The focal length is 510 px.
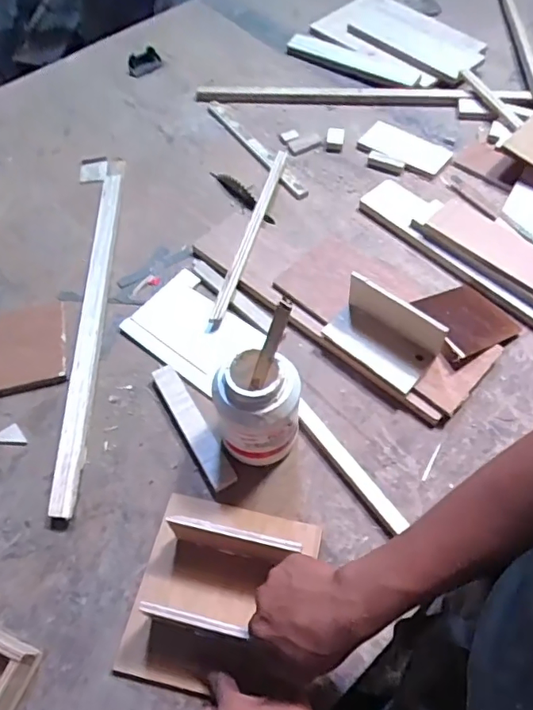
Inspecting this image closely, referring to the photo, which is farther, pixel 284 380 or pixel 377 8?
pixel 377 8

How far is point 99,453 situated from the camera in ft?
2.17

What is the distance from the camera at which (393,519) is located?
0.60m

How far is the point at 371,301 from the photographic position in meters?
0.69

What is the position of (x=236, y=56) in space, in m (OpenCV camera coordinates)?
(-0.068, -0.684, 1.174)

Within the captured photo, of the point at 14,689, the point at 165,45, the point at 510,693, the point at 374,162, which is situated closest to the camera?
the point at 510,693

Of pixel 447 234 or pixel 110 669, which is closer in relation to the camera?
pixel 110 669

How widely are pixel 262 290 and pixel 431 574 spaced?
0.50m

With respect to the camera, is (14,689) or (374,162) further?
(374,162)

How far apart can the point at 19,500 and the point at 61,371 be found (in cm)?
17.8

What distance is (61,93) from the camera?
1.11 m

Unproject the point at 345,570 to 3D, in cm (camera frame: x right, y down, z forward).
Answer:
(6.5, 17.8, 42.5)

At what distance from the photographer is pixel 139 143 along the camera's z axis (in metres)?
1.02

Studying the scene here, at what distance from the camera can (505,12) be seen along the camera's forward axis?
1.30 m

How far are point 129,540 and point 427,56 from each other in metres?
1.18

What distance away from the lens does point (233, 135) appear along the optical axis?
102.0 centimetres

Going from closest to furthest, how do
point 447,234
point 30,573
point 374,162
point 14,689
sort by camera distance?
point 14,689, point 30,573, point 447,234, point 374,162

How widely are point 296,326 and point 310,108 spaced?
1.821 ft

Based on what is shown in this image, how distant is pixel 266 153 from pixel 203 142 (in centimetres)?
13.1

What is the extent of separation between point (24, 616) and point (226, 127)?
35.64 inches

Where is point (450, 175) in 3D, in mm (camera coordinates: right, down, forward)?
(322, -315, 900)

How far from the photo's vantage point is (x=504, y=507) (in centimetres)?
35.5

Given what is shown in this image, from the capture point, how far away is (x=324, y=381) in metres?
0.71
